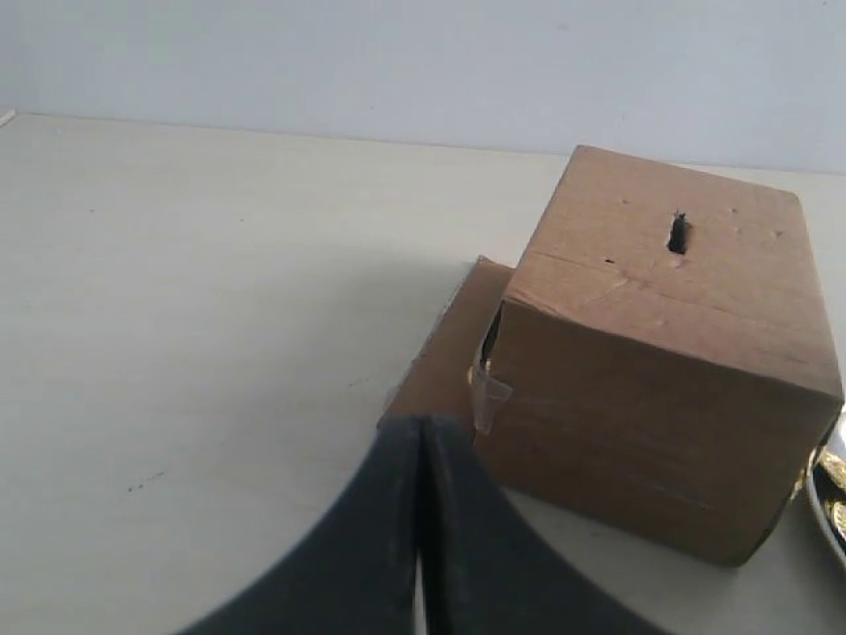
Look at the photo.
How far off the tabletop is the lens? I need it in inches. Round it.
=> 10
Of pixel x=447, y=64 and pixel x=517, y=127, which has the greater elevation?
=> pixel x=447, y=64
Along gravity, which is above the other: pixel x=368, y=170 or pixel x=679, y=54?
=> pixel x=679, y=54
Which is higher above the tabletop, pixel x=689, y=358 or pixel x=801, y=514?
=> pixel x=689, y=358
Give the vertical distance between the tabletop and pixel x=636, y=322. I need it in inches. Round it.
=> 4
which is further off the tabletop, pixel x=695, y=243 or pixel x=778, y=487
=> pixel x=695, y=243
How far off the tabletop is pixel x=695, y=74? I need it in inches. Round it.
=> 4
